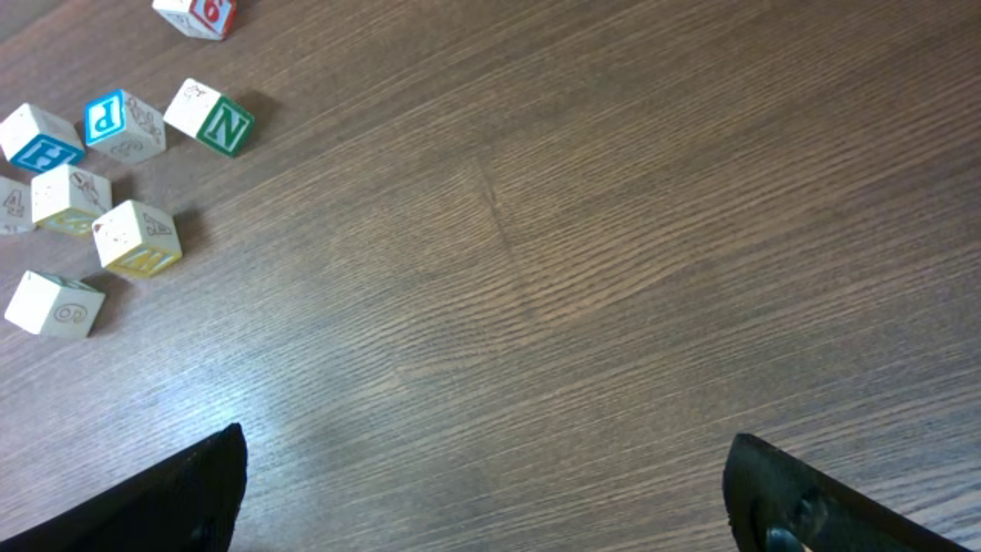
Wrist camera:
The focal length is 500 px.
Within the camera frame, is the top cube at (x=42, y=146) situated up or down from the yellow-faced cube at (x=138, y=244)?
(A) down (B) up
(B) up
In the picture, would the topmost cube at (x=200, y=23) be moved right or left to get to the top cube at (x=42, y=146)?
(A) right (B) left
(B) left
Should the yellow-faced cube at (x=138, y=244) be moved right or left so that it lands in the horizontal middle of the photo?
(A) left (B) right
(B) right
In the camera frame, which vertical direction should the end effector take to move toward the topmost cube at (x=200, y=23): up or down?
(A) down (B) up
(B) up
